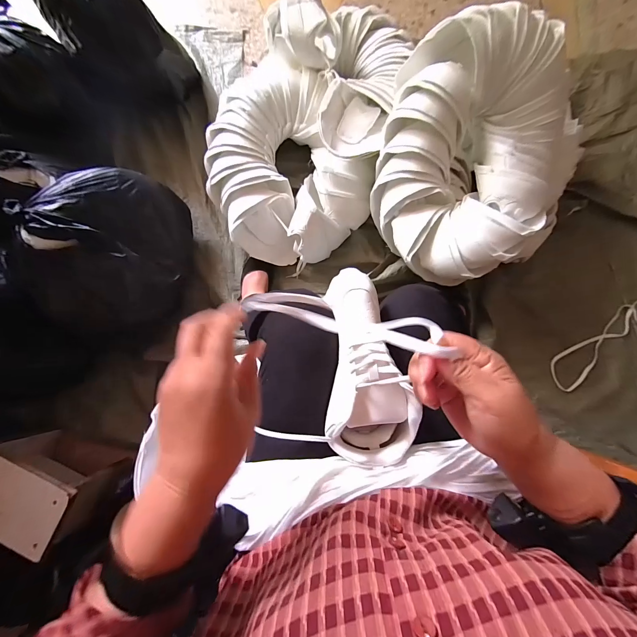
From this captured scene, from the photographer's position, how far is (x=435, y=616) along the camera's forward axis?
0.574 ft

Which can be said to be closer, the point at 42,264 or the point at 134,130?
the point at 42,264

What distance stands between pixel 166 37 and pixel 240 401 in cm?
108.6

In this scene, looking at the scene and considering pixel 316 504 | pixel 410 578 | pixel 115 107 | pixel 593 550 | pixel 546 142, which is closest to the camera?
pixel 410 578

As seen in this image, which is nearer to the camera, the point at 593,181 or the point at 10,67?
the point at 10,67

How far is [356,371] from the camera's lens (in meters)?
0.348

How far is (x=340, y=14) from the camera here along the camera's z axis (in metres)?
0.838

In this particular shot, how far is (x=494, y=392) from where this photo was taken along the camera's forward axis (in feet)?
0.750

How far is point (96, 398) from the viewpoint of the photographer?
2.606 ft

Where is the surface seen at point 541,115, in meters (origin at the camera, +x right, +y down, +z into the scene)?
(0.458, -0.417, 0.612)

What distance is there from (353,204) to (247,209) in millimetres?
291

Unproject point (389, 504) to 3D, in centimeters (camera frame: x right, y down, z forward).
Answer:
(6.5, 16.9, 27.2)

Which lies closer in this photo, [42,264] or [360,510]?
[360,510]

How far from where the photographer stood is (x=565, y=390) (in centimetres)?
82.0

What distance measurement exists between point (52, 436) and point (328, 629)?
2.883 ft

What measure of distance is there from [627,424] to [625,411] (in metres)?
0.036

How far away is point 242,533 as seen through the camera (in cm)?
27.3

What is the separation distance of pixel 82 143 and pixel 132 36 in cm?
31.5

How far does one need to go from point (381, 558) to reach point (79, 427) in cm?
88.1

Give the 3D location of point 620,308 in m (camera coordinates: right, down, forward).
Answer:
(0.869, -0.029, 0.857)

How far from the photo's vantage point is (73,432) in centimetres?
77.3

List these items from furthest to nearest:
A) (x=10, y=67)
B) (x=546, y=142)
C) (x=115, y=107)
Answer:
(x=115, y=107), (x=10, y=67), (x=546, y=142)

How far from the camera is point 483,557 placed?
0.207 meters
